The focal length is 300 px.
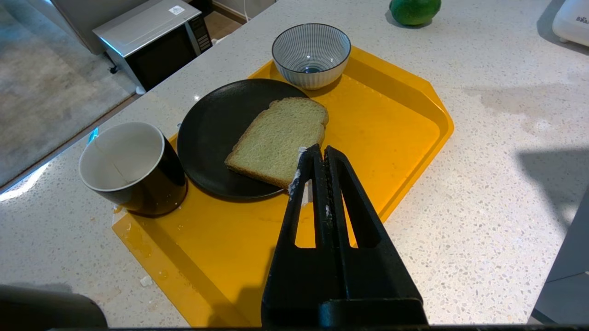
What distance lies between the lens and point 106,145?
328 mm

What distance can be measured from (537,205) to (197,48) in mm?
1780

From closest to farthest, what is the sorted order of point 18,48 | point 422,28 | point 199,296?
point 199,296
point 422,28
point 18,48

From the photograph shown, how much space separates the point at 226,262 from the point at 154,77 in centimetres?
158.7

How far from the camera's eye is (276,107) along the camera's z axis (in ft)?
1.37

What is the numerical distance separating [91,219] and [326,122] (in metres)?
0.32

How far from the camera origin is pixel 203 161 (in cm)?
38.9

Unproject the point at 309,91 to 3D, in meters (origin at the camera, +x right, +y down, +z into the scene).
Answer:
(0.023, -0.121, 0.463)

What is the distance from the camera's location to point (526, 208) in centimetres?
35.0

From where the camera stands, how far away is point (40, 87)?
1.77m

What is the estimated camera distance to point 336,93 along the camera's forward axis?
0.47 metres

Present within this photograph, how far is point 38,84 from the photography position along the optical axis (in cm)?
178.7

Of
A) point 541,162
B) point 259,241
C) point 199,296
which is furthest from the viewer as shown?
point 541,162

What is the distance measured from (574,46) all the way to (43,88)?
93.02 inches

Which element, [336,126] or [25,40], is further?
[25,40]

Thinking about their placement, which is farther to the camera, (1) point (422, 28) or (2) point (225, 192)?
(1) point (422, 28)

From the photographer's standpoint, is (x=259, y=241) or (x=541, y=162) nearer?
(x=259, y=241)

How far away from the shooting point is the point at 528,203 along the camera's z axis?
35.3 centimetres

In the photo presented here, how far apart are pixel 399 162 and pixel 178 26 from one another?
1.56 meters

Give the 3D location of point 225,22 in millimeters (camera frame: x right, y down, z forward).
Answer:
(-470, -1006, 2024)

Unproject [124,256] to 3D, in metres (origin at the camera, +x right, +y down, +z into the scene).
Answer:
(-0.197, 0.100, 0.345)

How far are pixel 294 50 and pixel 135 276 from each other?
1.242 ft

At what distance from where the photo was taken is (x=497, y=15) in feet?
1.77
